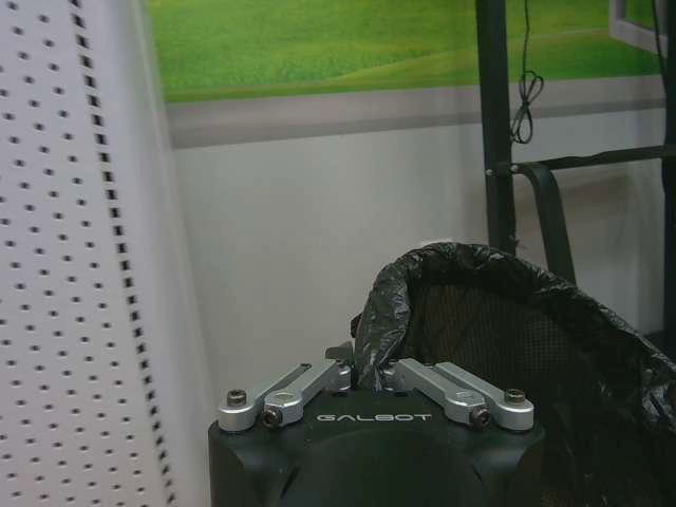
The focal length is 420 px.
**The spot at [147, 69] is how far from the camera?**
41.0 centimeters

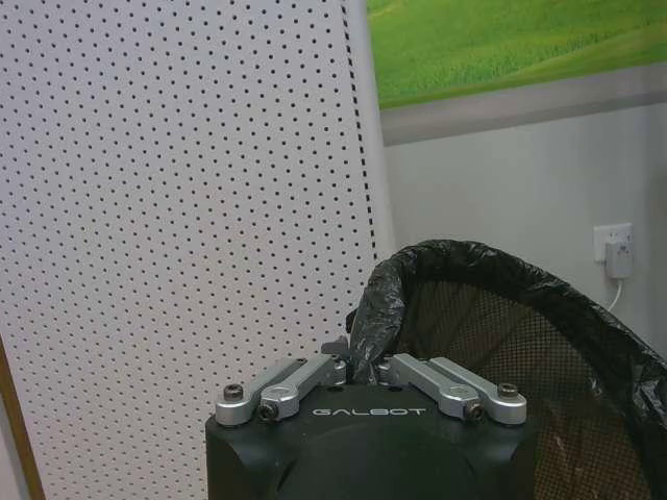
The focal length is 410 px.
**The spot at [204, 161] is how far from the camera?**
48.9 centimeters

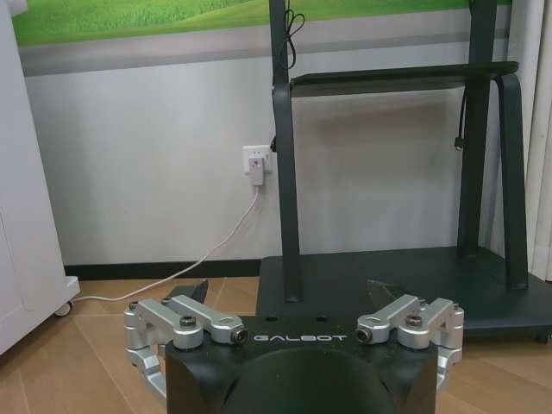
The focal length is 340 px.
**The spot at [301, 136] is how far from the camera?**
104.4 centimeters

